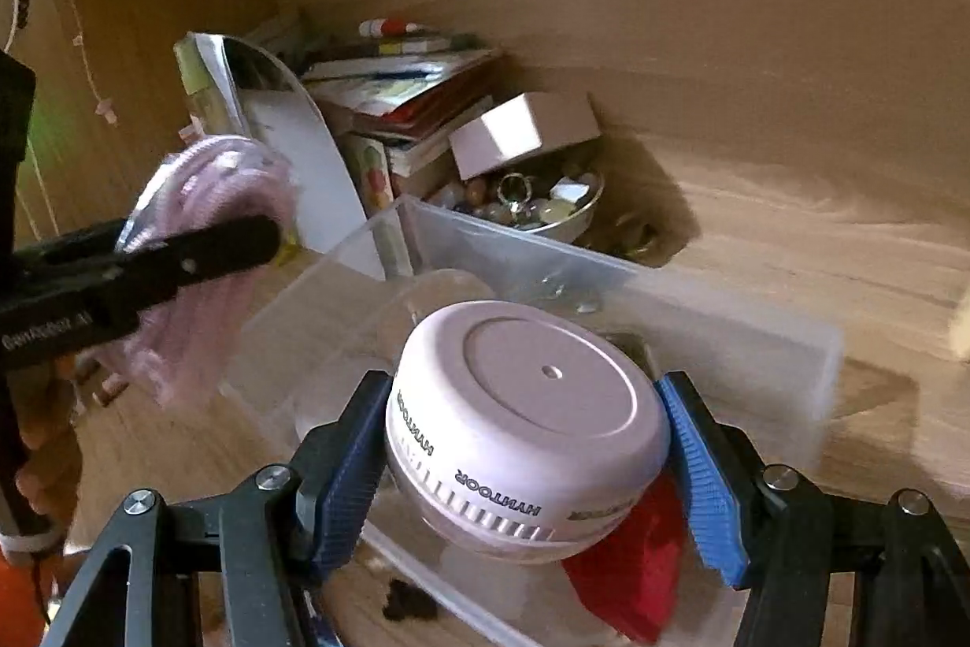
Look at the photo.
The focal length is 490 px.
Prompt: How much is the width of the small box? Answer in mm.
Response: 37 mm.

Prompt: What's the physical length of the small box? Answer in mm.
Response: 99 mm.

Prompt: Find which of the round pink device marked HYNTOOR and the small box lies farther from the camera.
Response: The small box.

